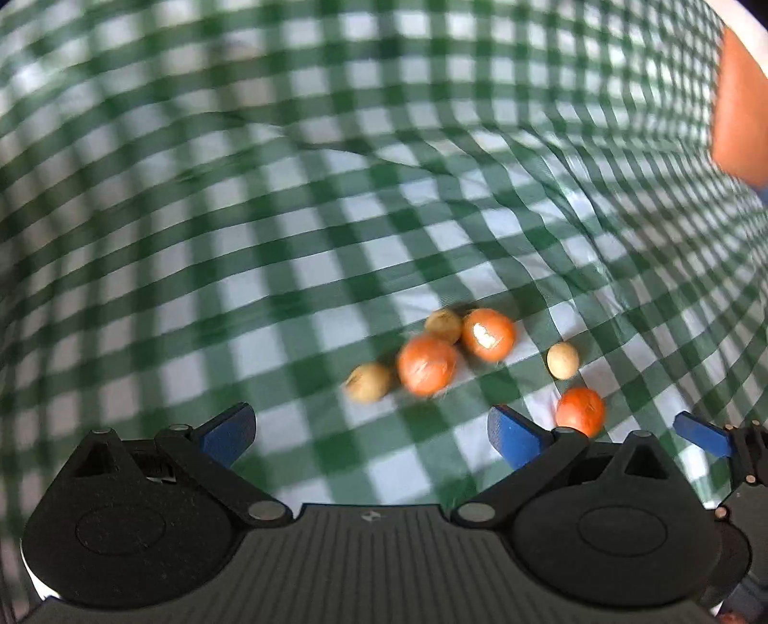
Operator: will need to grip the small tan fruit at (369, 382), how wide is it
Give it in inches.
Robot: That'd be about 1.2 in.
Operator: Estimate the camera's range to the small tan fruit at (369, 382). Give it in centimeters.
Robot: About 22.1 cm from the camera.
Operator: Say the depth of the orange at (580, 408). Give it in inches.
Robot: Around 8.2 in.
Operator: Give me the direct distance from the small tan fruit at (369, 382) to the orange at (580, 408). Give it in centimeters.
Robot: Looks like 14.5 cm.
